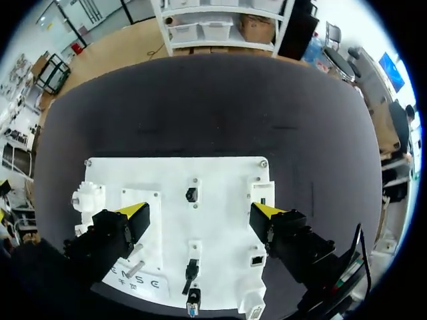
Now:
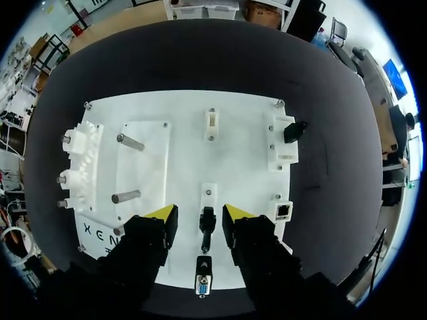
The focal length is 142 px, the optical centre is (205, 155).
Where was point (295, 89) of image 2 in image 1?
[283, 137]
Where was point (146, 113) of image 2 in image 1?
[139, 180]
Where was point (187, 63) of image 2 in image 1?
[173, 122]
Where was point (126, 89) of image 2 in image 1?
[120, 149]
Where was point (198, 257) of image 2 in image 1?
[190, 289]
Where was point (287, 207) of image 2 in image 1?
[261, 257]
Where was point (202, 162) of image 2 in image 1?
[189, 224]
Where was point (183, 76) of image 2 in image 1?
[169, 138]
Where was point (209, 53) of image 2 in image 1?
[194, 107]
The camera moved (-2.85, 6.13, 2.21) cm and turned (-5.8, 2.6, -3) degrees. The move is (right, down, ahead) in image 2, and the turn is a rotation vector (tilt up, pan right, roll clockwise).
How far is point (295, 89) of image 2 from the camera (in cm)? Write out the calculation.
Same point in image 1: (283, 137)
Lens distortion: too large to triangulate
Depth: about 16.9 cm
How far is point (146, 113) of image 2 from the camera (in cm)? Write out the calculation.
Same point in image 1: (139, 180)
Lens distortion: too large to triangulate
Depth: about 15.3 cm
